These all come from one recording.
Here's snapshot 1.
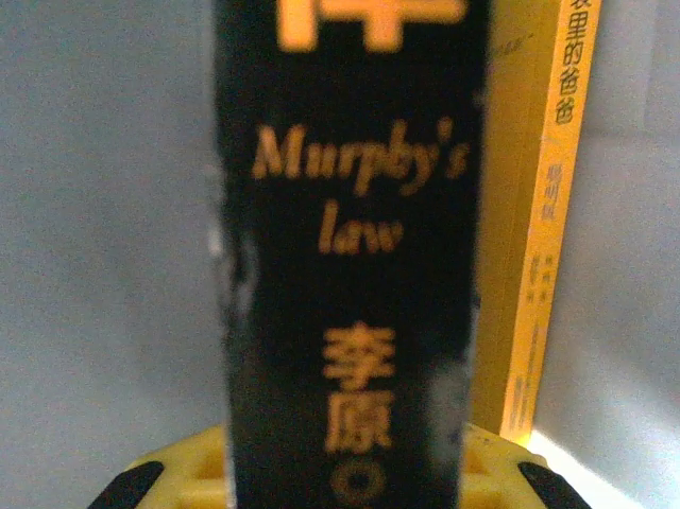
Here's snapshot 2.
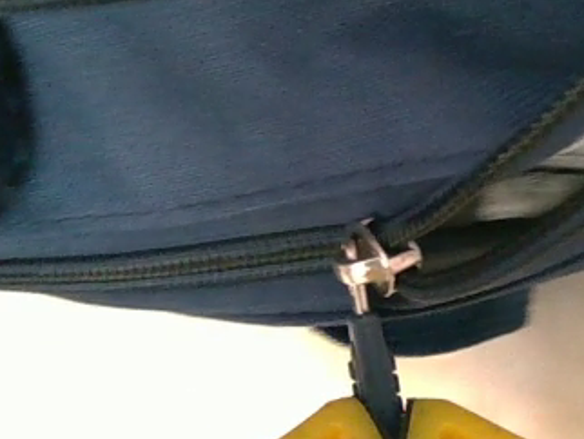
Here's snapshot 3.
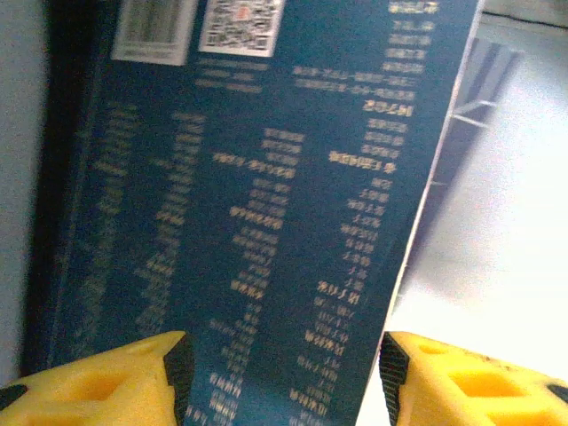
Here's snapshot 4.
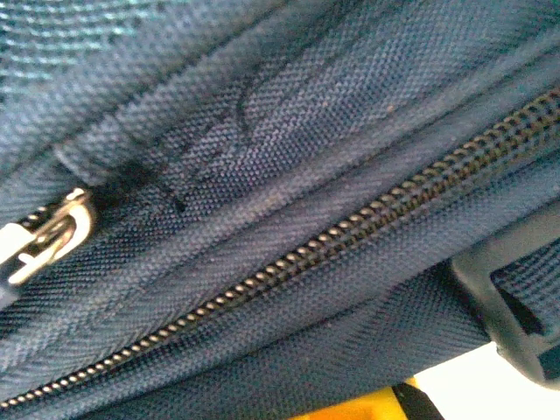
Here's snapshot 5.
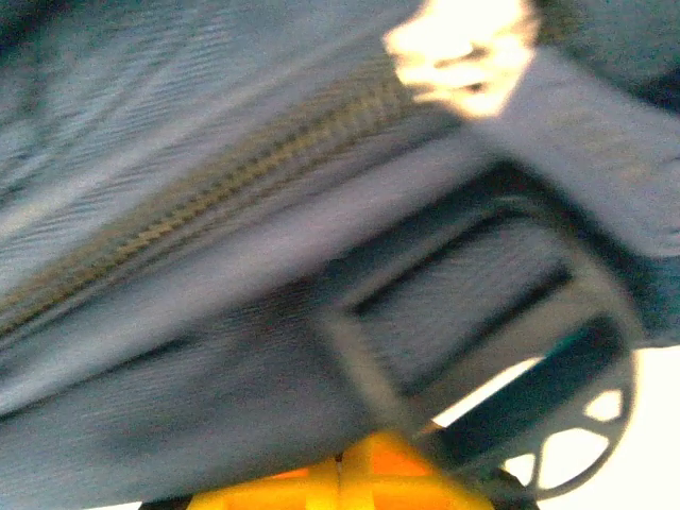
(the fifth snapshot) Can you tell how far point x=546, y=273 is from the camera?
About 77 mm.
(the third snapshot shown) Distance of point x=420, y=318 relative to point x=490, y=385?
About 74 mm.
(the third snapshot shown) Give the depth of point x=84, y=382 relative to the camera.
About 70 mm.
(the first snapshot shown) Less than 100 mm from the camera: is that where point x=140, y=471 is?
Yes.
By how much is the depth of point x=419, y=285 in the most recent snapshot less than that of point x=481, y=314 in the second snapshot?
40 mm.
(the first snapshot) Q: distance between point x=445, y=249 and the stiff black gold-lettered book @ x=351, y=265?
About 12 mm.
